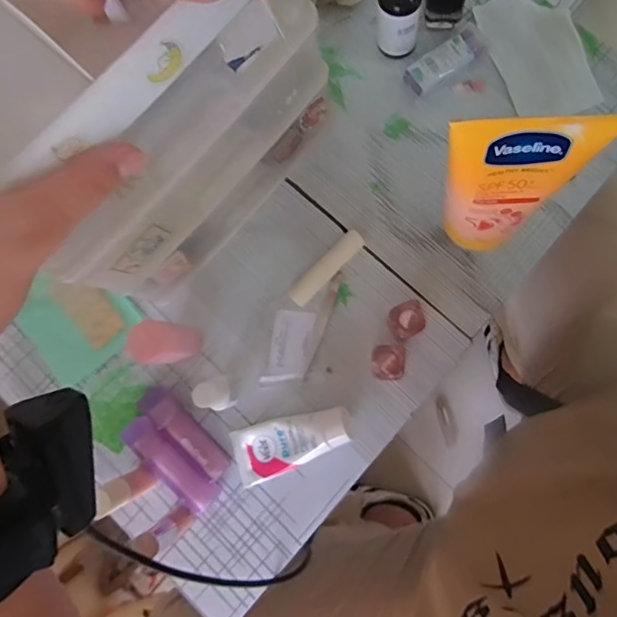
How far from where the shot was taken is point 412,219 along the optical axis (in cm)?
42.3

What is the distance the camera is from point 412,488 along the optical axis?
1.022 m

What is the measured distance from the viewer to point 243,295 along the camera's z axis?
439 mm

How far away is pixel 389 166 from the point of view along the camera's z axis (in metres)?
0.431

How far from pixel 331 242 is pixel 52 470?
259 mm

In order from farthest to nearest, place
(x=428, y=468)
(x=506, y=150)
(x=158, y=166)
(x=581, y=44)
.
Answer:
1. (x=428, y=468)
2. (x=581, y=44)
3. (x=158, y=166)
4. (x=506, y=150)

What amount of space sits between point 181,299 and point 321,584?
0.303 metres

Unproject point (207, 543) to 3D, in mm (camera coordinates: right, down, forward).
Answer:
(-77, 184, 426)

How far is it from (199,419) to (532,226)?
1.075 ft

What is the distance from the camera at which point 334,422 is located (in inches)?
15.44

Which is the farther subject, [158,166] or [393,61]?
[393,61]

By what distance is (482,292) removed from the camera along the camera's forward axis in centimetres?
41.1

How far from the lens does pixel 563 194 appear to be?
0.410 metres

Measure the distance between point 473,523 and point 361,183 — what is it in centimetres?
29.4

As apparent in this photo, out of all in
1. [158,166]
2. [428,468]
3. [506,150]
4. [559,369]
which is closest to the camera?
[506,150]

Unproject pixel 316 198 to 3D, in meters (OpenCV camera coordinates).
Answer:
(0.008, -0.099, 0.435)

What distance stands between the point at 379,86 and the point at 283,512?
377 millimetres

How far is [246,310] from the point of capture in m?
0.438

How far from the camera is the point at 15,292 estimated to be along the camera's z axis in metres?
0.220

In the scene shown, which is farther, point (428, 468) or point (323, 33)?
point (428, 468)

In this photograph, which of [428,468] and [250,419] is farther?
[428,468]

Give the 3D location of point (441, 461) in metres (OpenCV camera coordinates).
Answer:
(0.249, 0.280, 0.921)

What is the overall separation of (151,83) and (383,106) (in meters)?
0.257
